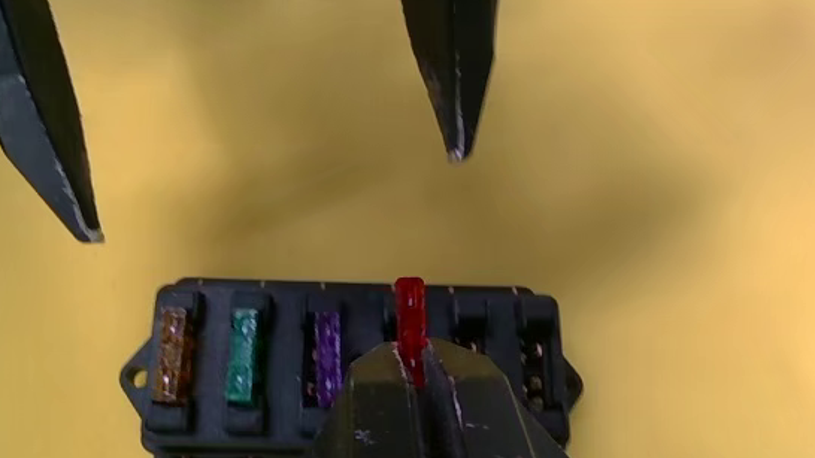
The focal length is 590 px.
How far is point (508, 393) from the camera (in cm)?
7.4
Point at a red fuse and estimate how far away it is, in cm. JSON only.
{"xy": [411, 290], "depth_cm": 11.0}
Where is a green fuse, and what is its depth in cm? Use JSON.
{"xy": [245, 325], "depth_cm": 12.6}
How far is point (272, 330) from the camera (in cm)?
13.0
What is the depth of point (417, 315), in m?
0.11
